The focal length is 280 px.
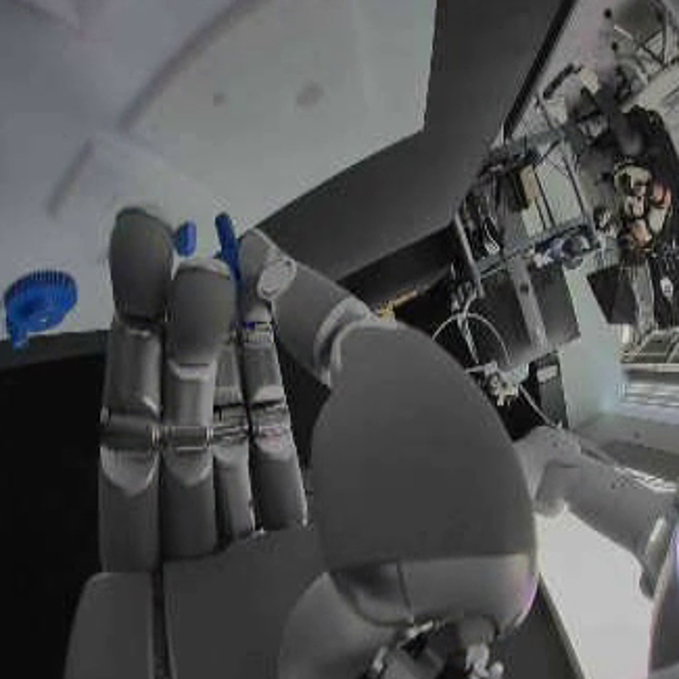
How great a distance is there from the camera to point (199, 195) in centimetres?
17.2

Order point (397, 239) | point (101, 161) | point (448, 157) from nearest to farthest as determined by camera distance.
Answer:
point (101, 161)
point (448, 157)
point (397, 239)

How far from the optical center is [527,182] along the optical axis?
1.07 metres

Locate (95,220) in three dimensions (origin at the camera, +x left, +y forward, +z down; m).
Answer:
(0.150, 0.127, -0.064)

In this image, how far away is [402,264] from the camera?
137.6 centimetres

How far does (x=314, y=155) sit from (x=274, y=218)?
0.284ft

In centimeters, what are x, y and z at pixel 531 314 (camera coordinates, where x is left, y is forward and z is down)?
(-83.9, 107.9, -9.6)

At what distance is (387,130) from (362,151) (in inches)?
1.03

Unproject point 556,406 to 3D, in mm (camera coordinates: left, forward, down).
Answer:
(-2766, 2955, 620)

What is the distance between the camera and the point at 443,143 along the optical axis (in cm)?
25.9

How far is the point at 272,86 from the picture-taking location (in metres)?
0.12

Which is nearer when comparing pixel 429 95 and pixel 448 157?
pixel 429 95

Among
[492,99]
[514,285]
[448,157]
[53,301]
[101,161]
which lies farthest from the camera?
[514,285]

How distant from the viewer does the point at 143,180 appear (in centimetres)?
13.0

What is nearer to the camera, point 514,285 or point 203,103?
point 203,103

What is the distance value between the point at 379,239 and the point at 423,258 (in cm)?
95.0

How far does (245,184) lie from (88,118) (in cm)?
12.0

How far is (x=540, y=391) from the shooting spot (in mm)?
3004

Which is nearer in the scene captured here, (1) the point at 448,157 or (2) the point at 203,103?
(2) the point at 203,103

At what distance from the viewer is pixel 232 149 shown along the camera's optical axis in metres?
0.15

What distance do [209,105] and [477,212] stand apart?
54.22 inches

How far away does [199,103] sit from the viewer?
4.23 inches

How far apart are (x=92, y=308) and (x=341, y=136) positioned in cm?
26.3
